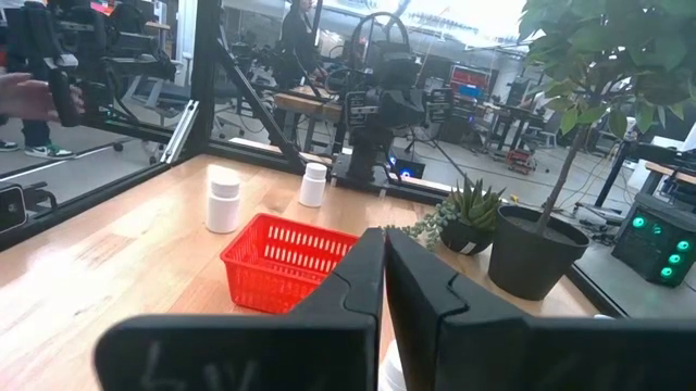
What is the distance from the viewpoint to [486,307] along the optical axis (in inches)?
2.42

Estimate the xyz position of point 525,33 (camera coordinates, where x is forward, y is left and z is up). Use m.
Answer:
(0.450, -0.230, 0.209)

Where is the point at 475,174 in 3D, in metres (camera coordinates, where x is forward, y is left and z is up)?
(4.287, -1.567, 0.256)

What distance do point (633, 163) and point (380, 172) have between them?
4.321m

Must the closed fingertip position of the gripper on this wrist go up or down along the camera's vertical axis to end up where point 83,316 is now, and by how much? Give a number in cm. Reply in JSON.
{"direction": "down", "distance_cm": 8.6}

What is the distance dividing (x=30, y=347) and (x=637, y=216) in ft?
13.526

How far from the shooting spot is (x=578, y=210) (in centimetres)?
391.5

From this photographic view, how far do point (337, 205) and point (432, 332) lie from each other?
0.591 metres

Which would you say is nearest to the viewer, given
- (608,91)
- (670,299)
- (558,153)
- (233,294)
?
(233,294)

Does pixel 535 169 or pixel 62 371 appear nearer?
pixel 62 371

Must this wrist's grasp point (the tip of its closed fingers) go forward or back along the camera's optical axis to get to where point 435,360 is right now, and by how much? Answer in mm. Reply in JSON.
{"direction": "back", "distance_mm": 44}

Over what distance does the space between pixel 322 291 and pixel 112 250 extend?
0.414 meters

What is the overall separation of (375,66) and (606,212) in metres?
4.203

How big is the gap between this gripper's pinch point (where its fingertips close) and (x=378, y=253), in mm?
21

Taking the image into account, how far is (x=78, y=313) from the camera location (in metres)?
0.301

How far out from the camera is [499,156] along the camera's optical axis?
14.313 ft

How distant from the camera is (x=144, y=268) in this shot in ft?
1.228

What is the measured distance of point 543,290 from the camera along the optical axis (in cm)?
47.8

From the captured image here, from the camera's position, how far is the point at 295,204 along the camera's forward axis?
24.35 inches

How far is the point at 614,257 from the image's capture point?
128.65 inches

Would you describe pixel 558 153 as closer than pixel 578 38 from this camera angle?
No

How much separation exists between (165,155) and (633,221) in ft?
12.958

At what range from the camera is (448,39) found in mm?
3887

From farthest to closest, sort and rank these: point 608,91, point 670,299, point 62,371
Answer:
1. point 670,299
2. point 608,91
3. point 62,371

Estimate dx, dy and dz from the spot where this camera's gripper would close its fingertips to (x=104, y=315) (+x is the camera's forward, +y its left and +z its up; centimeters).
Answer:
(19.7, 22.2, -8.7)

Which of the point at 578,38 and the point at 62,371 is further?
the point at 578,38

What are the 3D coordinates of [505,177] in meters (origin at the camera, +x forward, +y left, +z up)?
(4.557, -2.049, 0.231)
